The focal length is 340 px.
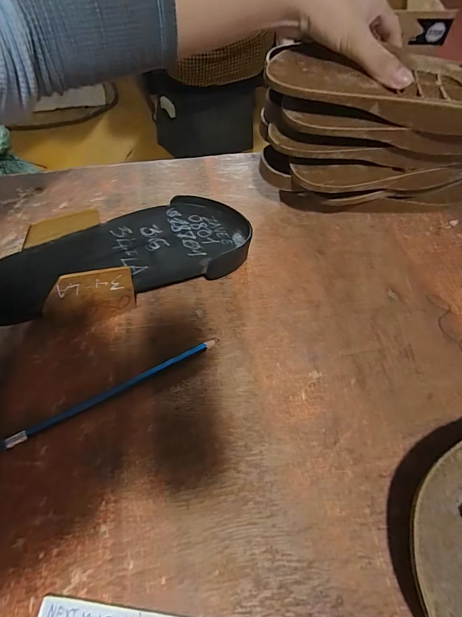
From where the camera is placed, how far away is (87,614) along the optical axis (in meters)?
0.206

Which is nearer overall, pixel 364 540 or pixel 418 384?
pixel 364 540

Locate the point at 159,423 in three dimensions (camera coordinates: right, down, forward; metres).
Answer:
(-0.055, 0.084, 0.261)

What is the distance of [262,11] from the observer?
0.268 meters

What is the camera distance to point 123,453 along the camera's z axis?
25.0cm

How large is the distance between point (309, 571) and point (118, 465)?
137 millimetres

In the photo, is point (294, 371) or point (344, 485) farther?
point (294, 371)

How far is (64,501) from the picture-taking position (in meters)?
0.234

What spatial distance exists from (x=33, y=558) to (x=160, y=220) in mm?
270

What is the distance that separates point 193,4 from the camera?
25.5cm

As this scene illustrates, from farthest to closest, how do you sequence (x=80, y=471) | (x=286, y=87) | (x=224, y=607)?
(x=286, y=87)
(x=80, y=471)
(x=224, y=607)

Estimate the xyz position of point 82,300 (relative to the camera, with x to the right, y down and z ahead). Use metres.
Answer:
(-0.120, -0.008, 0.266)

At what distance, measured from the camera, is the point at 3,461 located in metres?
0.242

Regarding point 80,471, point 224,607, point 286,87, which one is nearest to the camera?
point 224,607

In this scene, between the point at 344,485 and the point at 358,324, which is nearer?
the point at 344,485

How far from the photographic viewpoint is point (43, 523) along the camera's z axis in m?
0.227

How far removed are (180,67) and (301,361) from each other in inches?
38.48

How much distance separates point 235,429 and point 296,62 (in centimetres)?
31.6

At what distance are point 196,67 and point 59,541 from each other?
1.084 metres

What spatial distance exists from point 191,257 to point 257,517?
20.0 cm

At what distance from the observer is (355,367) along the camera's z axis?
290 mm

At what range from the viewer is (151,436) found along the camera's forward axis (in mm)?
256

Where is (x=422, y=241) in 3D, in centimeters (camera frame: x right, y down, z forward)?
(19.4, -7.1, 36.5)
